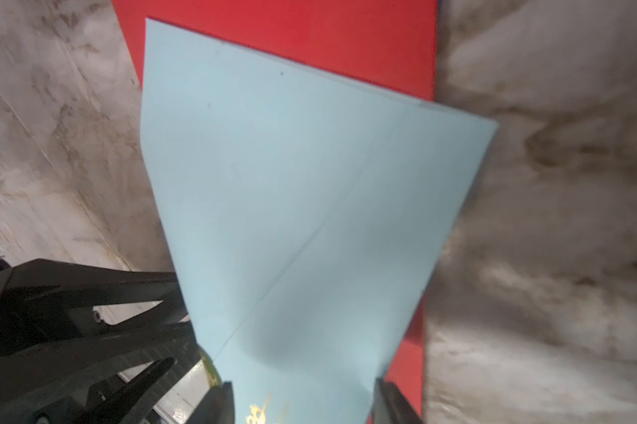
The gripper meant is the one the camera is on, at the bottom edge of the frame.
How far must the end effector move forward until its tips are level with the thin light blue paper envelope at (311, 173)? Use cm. Around 2.9 cm to go.
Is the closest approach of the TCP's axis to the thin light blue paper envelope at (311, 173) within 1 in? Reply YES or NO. NO.
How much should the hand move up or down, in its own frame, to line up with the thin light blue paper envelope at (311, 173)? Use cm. Shift 5.4 cm up.
